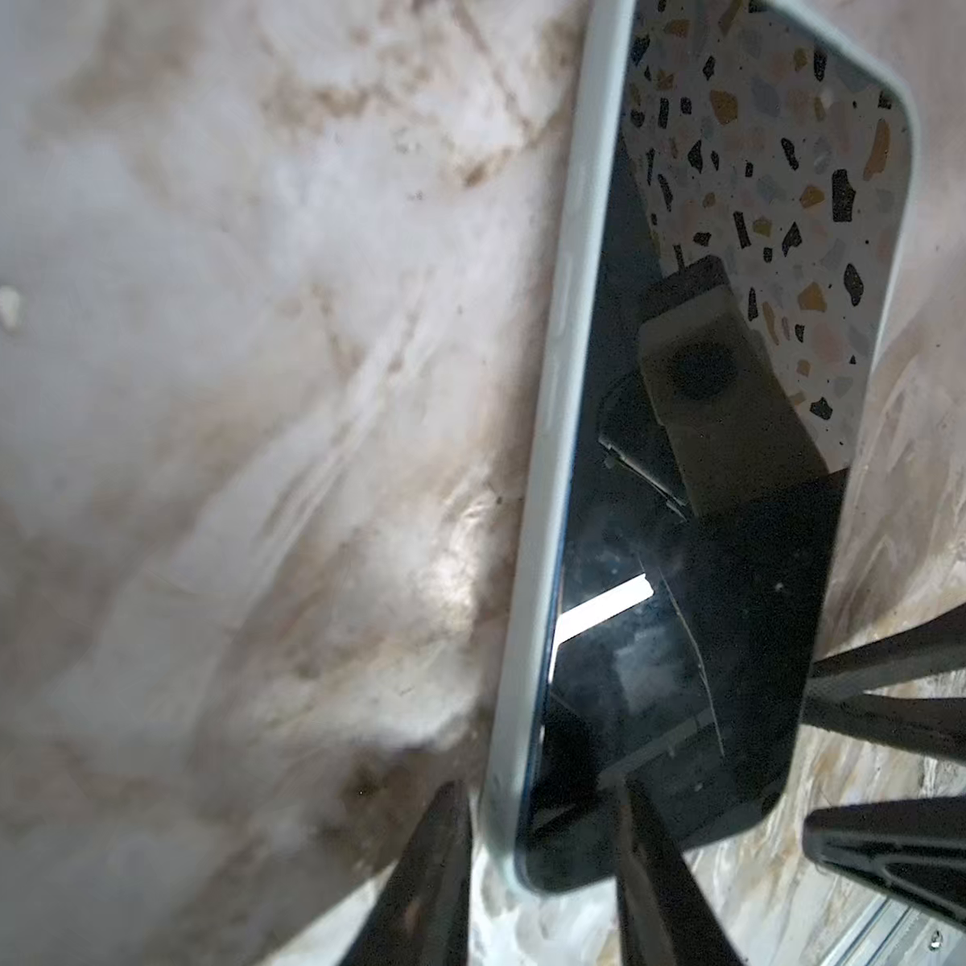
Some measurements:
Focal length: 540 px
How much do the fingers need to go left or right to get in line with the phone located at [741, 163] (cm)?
right: 3.5 cm

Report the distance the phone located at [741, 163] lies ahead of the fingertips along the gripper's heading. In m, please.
roughly 0.046 m

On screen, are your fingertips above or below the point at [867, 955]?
above

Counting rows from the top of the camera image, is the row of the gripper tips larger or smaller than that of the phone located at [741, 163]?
larger

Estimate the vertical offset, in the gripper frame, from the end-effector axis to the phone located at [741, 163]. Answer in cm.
up: 9.5 cm

